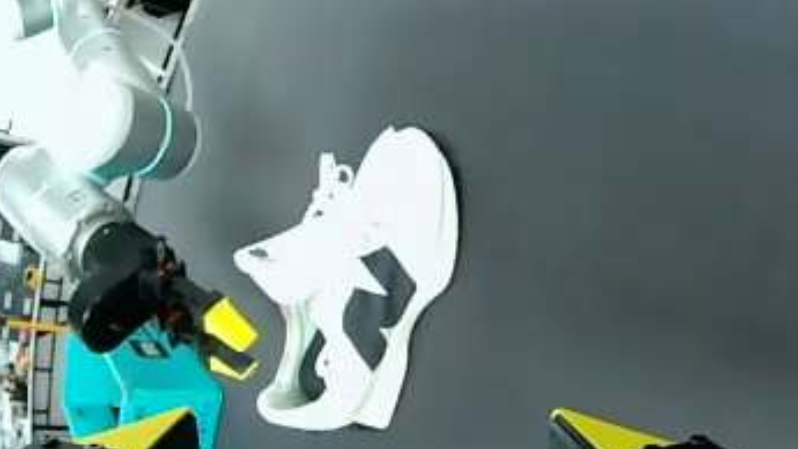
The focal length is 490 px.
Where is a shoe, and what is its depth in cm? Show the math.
Position in the image: (357, 274)
Opposite edges: (346, 170), (346, 424)
Size in the image = 424 - 170 = 254 px
Real size: about 22.7 cm
Distance = focal length * real size / size in the image = 490 * 22.7 / 254 = 43.8 cm
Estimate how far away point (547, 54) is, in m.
0.396
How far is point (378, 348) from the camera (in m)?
0.455
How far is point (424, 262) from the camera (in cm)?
41.5
